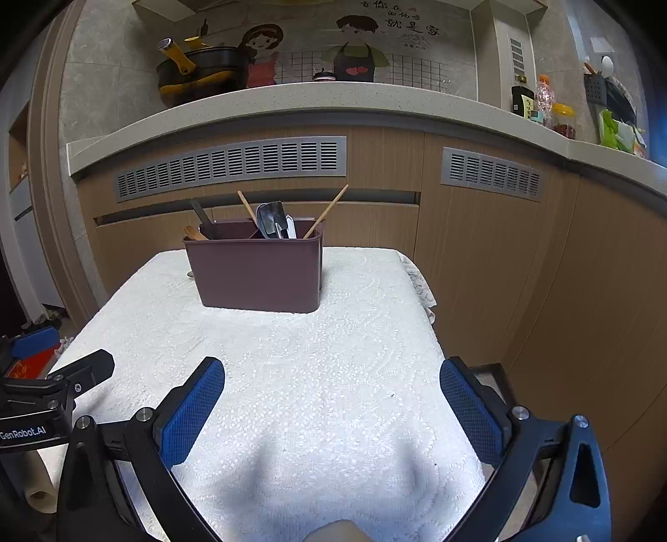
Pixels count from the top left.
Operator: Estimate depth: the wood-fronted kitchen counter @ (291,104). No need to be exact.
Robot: 38 centimeters, roughly.
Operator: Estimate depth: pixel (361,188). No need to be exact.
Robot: 48 centimeters, roughly.
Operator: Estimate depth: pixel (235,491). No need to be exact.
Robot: 14 centimeters, roughly.
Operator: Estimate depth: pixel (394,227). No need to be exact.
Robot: 51 centimeters, roughly.
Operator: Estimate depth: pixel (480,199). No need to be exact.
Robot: 47 centimeters, roughly.
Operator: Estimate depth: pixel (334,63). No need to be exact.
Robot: 74 centimeters, roughly.
